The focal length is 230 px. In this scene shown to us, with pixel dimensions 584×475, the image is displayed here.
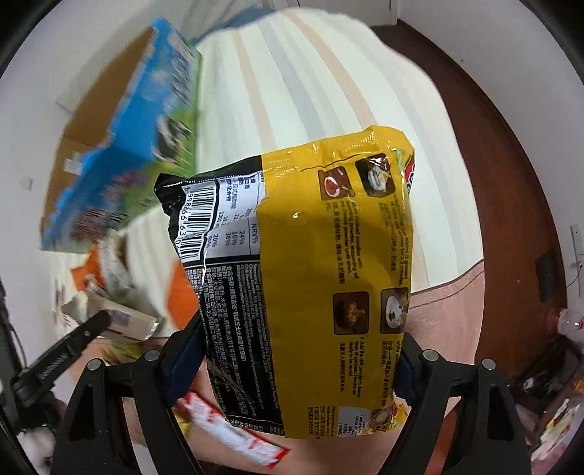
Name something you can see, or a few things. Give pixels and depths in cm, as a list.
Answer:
- yellow-and-black instant noodle packet (329, 256): 7.3 cm

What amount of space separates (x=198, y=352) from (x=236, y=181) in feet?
0.23

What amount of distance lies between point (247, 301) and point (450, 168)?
15.7 centimetres

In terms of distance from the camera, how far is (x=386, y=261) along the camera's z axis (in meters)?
0.07

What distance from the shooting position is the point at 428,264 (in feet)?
0.41

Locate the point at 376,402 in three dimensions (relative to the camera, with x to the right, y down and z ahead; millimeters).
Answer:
(35, 64, 71)

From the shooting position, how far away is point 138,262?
20.4 cm

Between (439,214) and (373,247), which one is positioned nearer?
(373,247)

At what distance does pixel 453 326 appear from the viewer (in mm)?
116

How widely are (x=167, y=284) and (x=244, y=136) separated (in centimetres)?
15.2

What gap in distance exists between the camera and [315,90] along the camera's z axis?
6.17 inches

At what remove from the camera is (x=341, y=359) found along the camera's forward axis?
0.240 ft

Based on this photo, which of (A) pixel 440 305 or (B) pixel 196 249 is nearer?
(B) pixel 196 249

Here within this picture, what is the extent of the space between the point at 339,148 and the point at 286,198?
0.03 m

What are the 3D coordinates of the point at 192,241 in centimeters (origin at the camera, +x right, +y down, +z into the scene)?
(-3.9, -0.2, 8.2)

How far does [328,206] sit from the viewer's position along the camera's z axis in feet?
0.24

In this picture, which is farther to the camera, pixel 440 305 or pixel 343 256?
pixel 440 305

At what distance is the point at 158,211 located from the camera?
0.668ft
